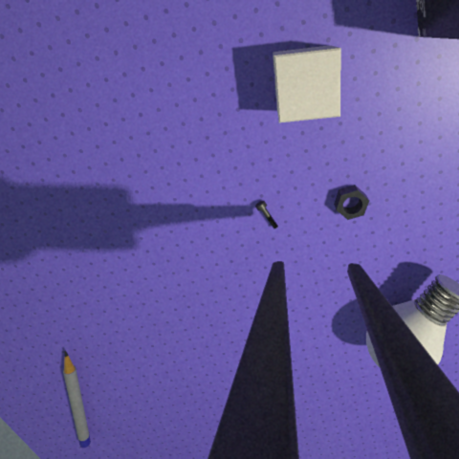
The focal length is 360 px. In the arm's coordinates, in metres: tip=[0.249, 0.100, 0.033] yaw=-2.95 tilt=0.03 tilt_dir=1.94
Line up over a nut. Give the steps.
Nut: pixel (355, 208)
Spot straight below the gripper: (302, 204)
Offset right in the picture ≈ 0.036 m
Offset up in the picture ≈ -0.001 m
Picture right, in the arm's axes = (cos(yaw), sin(yaw)) = (cos(-2.95), sin(-2.95)) = (-0.982, -0.190)
Picture up, in the arm's axes = (-sin(yaw), cos(yaw)) = (0.190, -0.982)
Move = offset right · picture right + offset up · picture up = 0.036 · (-0.982, -0.190) + (-0.001) · (0.190, -0.982) = (-0.036, -0.006) m
Target = tip + move = (0.249, 0.100) + (-0.036, -0.006) = (0.213, 0.094) m
Length of the move = √((-0.036)² + (-0.006)²) = 0.036 m
Lined up to begin with (within 0.02 m)? 0.036 ≥ 0.02, so no
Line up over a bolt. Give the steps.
Bolt: pixel (267, 214)
Spot straight below the gripper: (302, 204)
Offset right in the picture ≈ -0.024 m
Offset up in the picture ≈ -0.005 m
Picture right, in the arm's axes = (cos(yaw), sin(yaw)) = (cos(-2.95), sin(-2.95)) = (-0.982, -0.190)
Picture up, in the arm's axes = (-sin(yaw), cos(yaw)) = (0.190, -0.982)
Move = offset right · picture right + offset up · picture up = -0.024 · (-0.982, -0.190) + (-0.005) · (0.190, -0.982) = (0.023, 0.009) m
Target = tip + move = (0.249, 0.100) + (0.023, 0.009) = (0.272, 0.109) m
Length of the move = √(0.023² + 0.009²) = 0.025 m
Lined up to begin with (within 0.02 m)? 0.025 ≥ 0.02, so no
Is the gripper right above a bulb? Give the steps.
Bulb: pixel (430, 314)
Spot straight below the gripper: (302, 204)
Offset right in the picture ≈ 0.089 m
Offset up in the picture ≈ -0.064 m
Picture right, in the arm's axes = (cos(yaw), sin(yaw)) = (cos(-2.95), sin(-2.95)) = (-0.982, -0.190)
Picture up, in the arm's axes = (-sin(yaw), cos(yaw)) = (0.190, -0.982)
Move = offset right · picture right + offset up · picture up = 0.089 · (-0.982, -0.190) + (-0.064) · (0.190, -0.982) = (-0.100, 0.046) m
Target = tip + move = (0.249, 0.100) + (-0.100, 0.046) = (0.149, 0.146) m
Length of the move = √((-0.100)² + 0.046²) = 0.110 m
Lined up (within 0.02 m)? 0.110 ≥ 0.02, so no
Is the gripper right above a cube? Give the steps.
Cube: pixel (307, 83)
Spot straight below the gripper: (302, 204)
Offset right in the picture ≈ -0.007 m
Offset up in the picture ≈ 0.082 m
Picture right, in the arm's axes = (cos(yaw), sin(yaw)) = (cos(-2.95), sin(-2.95)) = (-0.982, -0.190)
Picture up, in the arm's axes = (-sin(yaw), cos(yaw)) = (0.190, -0.982)
Move = offset right · picture right + offset up · picture up = -0.007 · (-0.982, -0.190) + 0.082 · (0.190, -0.982) = (0.022, -0.079) m
Target = tip + move = (0.249, 0.100) + (0.022, -0.079) = (0.271, 0.021) m
Length of the move = √(0.022² + (-0.079)²) = 0.082 m
Lined up (within 0.02 m)? 0.082 ≥ 0.02, so no
